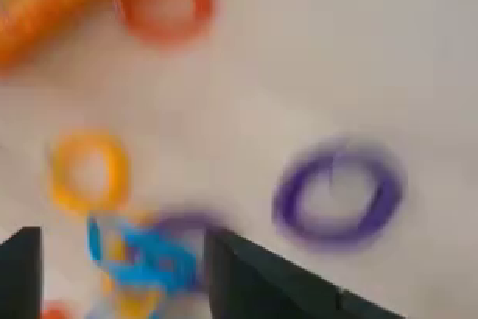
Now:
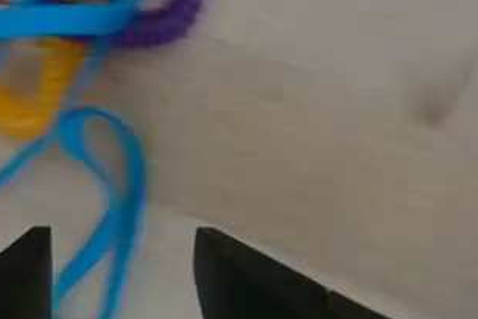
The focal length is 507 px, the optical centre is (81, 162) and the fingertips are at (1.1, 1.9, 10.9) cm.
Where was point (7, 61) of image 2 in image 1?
[132, 287]
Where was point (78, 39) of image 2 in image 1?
[163, 284]
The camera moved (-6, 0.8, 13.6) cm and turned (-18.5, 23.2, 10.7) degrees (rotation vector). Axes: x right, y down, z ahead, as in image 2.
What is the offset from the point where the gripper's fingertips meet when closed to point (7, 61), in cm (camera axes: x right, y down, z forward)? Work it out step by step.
Same point in image 1: (132, 287)
Lens distortion: small
Without the rotation = (132, 287) rotated by (18.5, -23.2, -10.7) degrees = (-70, 129)
Parallax in x = -70 - 7 = -77 px
Pixels from centre = -70 - 81 = -151 px
Depth = (focal length * move right - pixels from centre * move ahead) / parallax = (507 * (-6) - (-151) * 13.6) / (-77) = (-3042 - (-2053.6)) / (-77) = -988.4 / (-77) = 12.8 cm
Right of the camera = (x - centre x) * depth / focal length = (7 - 81) * 12.8 / 507 = -1.9 cm
Down from the camera = (y - centre y) * depth / focal length = (61 - 162) * 12.8 / 507 = -2.5 cm
From the fingertips = (right, down, depth) - fingertips = (-1.9, -2.5, 12.8) - (1.1, 1.9, 10.9) = (-3.0, -4.4, 1.9) cm
Would closing now pinch that exact spot? no
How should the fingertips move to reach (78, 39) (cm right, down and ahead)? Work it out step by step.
Same point in image 1: (163, 284)
Lens distortion: small
Without the rotation = (163, 284) rotated by (18.5, -23.2, -10.7) degrees = (-40, 119)
Parallax in x = -40 - 78 = -118 px
Pixels from centre = -40 - 81 = -121 px
Depth = (focal length * move right - pixels from centre * move ahead) / parallax = (507 * (-6) - (-121) * 13.6) / (-118) = (-3042 - (-1645.6)) / (-118) = -1396.4 / (-118) = 11.8 cm
Right of the camera = (x - centre x) * depth / focal length = (78 - 81) * 11.8 / 507 = -0.1 cm
Down from the camera = (y - centre y) * depth / focal length = (39 - 162) * 11.8 / 507 = -2.9 cm
From the fingertips = (right, down, depth) - fingertips = (-0.1, -2.9, 11.8) - (1.1, 1.9, 10.9) = (-1.2, -4.8, 0.9) cm
Would closing now pinch that exact spot? no
